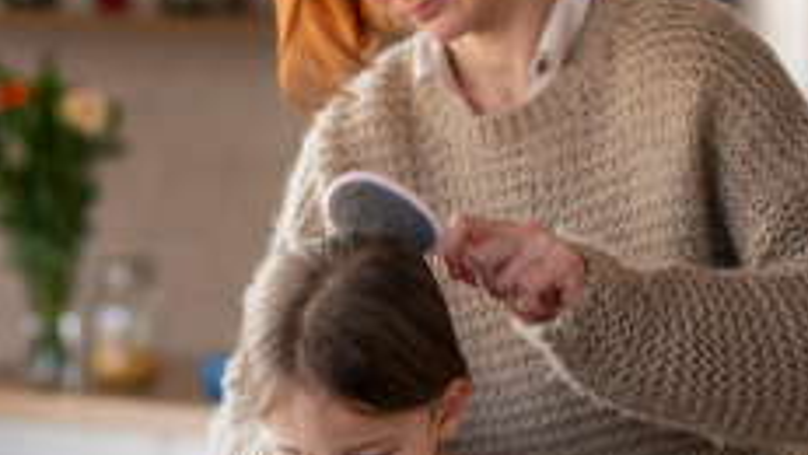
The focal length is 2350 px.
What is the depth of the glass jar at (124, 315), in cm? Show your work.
Edges: (124, 255), (124, 392)
Actual size ≈ 23.6 cm
Apparent size = 392 − 255 = 137 px
Depth = focal length × actual size / apparent size = 2350 × 23.6 / 137 = 404.8 cm
